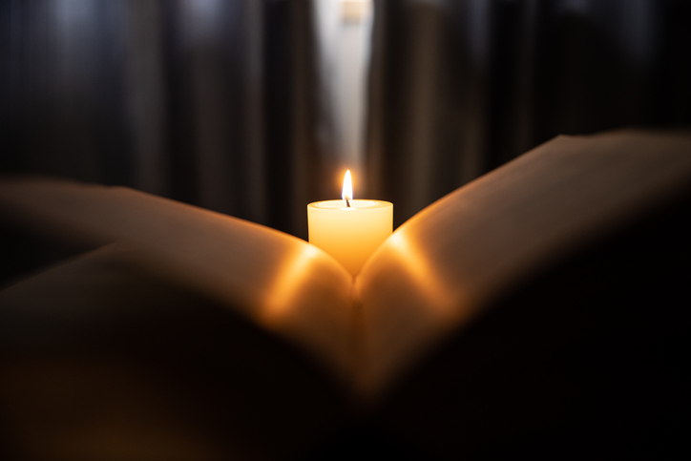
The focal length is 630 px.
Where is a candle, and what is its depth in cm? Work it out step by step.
Location: (349, 226)
Endpoints: (308, 226), (392, 226)
Apparent size = 392 - 308 = 84 px
True size: about 5.0 cm
Depth = focal length * true size / apparent size = 630 * 5.0 / 84 = 37.5 cm
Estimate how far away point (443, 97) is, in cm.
48.5
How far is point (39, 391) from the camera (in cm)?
19.7
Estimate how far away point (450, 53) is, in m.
0.480
